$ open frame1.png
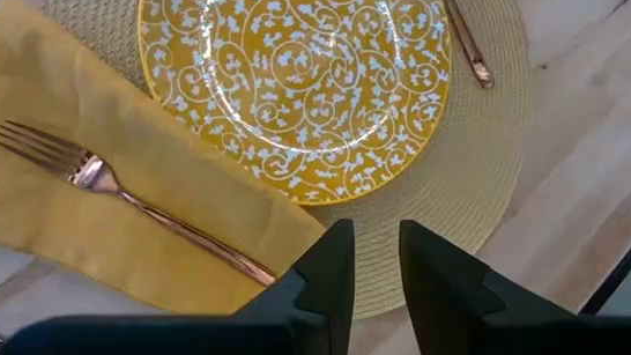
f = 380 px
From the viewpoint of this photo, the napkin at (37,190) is 22.5 centimetres away.
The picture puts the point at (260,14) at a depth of 25.7 centimetres.
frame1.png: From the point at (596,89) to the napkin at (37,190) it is 47.8 centimetres.
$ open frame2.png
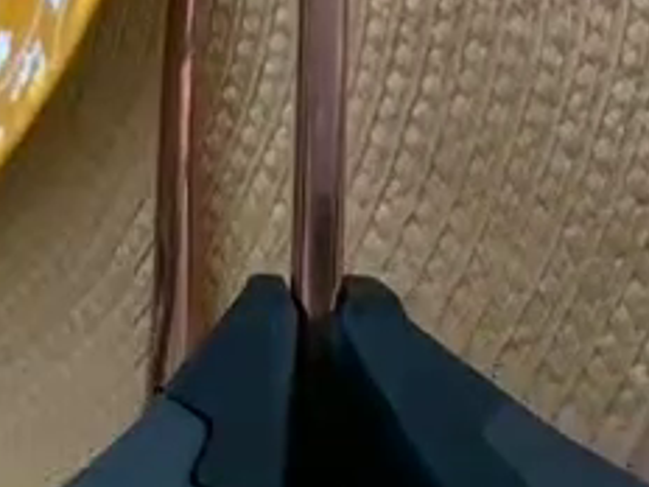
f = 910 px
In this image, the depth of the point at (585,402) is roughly 13.4 centimetres.
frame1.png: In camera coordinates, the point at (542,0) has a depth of 33.2 centimetres.
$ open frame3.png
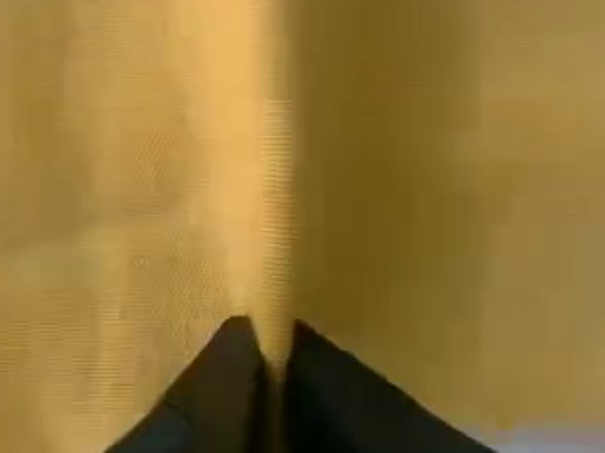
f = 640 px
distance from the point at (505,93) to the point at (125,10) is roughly 7.3 centimetres
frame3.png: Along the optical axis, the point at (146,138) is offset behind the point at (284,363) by 2.4 centimetres.
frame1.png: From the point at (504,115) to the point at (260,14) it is 22.8 centimetres.
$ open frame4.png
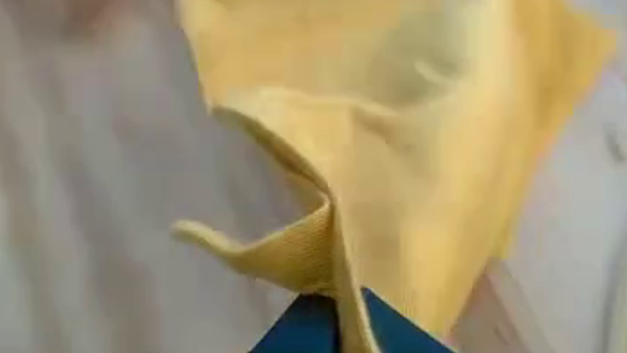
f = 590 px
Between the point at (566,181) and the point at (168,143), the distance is 22.2 centimetres.
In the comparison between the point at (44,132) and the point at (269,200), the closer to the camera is the point at (269,200).
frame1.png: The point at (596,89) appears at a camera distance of 36.0 centimetres.
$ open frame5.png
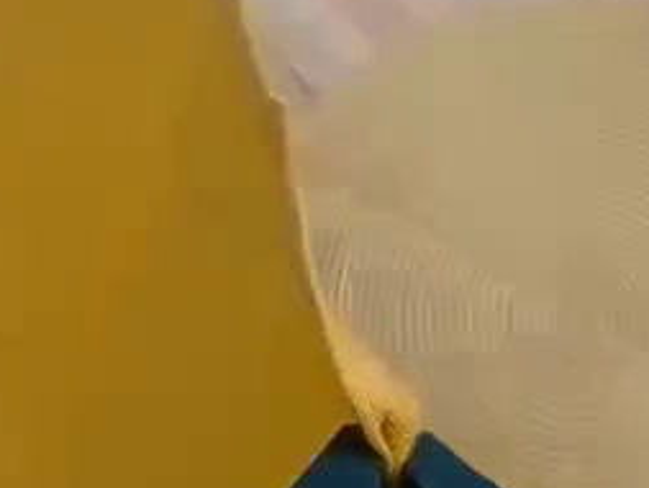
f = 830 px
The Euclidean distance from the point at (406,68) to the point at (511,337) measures 16.3 centimetres.
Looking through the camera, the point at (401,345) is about 42.8 centimetres away.
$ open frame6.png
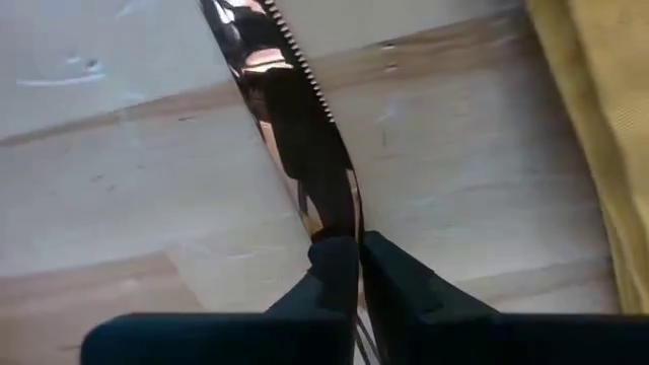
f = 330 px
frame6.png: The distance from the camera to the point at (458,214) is 9.1 centimetres.
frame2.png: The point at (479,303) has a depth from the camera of 13.7 centimetres.
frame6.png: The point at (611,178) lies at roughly 8.0 centimetres from the camera.
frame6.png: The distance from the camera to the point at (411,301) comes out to 6.0 centimetres.
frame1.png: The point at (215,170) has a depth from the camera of 23.9 centimetres.
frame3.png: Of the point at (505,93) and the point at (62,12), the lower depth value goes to the point at (62,12).
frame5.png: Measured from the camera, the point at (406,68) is 47.9 centimetres away.
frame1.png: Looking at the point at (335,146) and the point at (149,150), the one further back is the point at (335,146).
